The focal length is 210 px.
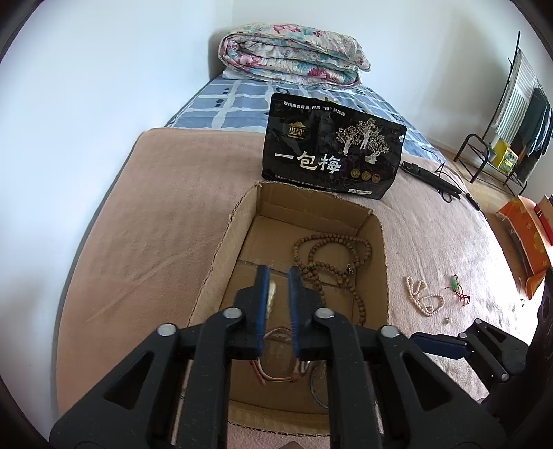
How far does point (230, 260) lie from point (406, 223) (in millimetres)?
320

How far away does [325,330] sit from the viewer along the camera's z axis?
0.07 meters

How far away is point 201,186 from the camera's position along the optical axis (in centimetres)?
33.8

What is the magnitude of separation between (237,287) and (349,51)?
41.73 inches

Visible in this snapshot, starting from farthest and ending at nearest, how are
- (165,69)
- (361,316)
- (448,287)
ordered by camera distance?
1. (165,69)
2. (448,287)
3. (361,316)

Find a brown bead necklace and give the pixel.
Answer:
(331, 255)

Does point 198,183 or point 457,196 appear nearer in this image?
point 198,183

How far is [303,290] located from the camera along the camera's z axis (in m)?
0.10

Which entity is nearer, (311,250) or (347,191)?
(311,250)

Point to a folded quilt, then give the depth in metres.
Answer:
(293, 55), 0.788 metres

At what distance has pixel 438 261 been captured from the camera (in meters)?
0.30

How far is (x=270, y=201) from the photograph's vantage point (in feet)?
0.95

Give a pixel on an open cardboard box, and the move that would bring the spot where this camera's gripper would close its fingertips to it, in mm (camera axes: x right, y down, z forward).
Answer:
(238, 221), offset (-43, -31, 113)

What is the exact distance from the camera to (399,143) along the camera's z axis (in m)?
0.31

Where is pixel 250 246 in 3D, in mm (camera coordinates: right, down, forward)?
(-34, 37, 272)

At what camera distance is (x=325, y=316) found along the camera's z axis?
3.05 inches

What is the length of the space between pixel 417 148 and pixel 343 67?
1.805 feet

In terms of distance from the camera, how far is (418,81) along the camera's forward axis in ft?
3.88

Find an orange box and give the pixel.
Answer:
(528, 238)

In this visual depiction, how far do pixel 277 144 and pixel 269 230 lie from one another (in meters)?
0.13

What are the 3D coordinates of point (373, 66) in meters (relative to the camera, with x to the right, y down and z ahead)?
(0.708, -1.111, 1.153)

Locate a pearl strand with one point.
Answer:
(417, 301)

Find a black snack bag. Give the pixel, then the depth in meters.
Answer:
(331, 155), 0.330 meters
